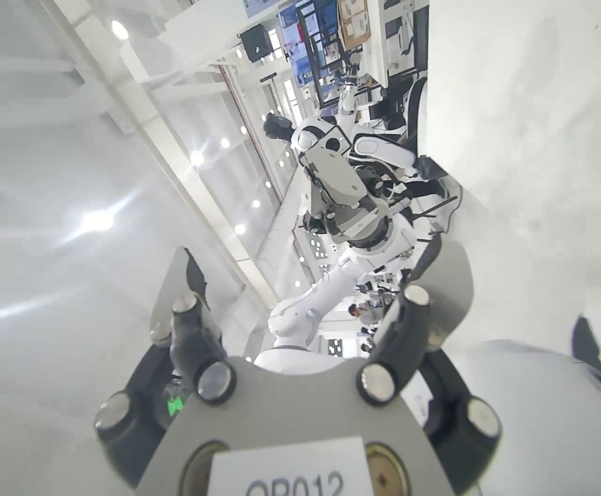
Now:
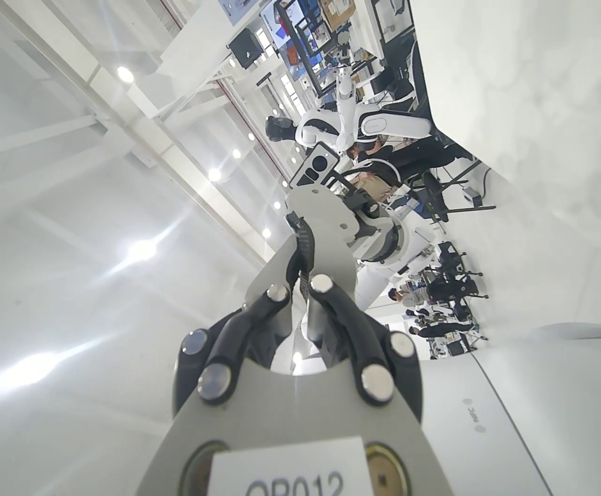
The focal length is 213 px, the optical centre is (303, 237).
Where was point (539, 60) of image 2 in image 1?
[530, 98]
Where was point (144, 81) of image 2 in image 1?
[140, 44]
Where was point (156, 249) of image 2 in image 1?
[113, 220]
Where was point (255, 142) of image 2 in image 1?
[247, 136]
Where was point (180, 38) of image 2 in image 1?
[189, 13]
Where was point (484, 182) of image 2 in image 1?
[449, 220]
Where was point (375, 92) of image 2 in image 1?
[371, 118]
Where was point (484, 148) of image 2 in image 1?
[468, 171]
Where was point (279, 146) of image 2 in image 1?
[270, 146]
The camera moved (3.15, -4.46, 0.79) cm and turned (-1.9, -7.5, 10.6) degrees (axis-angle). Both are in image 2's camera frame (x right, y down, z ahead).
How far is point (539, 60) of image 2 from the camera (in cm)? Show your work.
Match in image 1: (530, 98)
Lens distortion: small
With the camera's turn undone = (530, 98) rotated by (1.9, 7.5, -10.6) degrees = (569, 13)
Disparity in y = 13 − 60 = -47 px
Pixels from centre = 13 − 237 = -224 px
Depth = (focal length × move down − pixels from centre × move ahead) / disparity = (213 × (-4.46) − (-224) × 0.79) / (-47) = (-949.98 − (-176.96)) / (-47) = -773.02 / (-47) = 16.4 cm
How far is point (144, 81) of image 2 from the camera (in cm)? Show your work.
Match in image 1: (140, 44)
Lens distortion: small
With the camera's turn undone = (140, 44) rotated by (1.9, 7.5, -10.6) degrees = (147, 79)
Disparity in x = 147 − 144 = 3 px, too small to triangulate
Depth by eye ≈ 406.3 cm
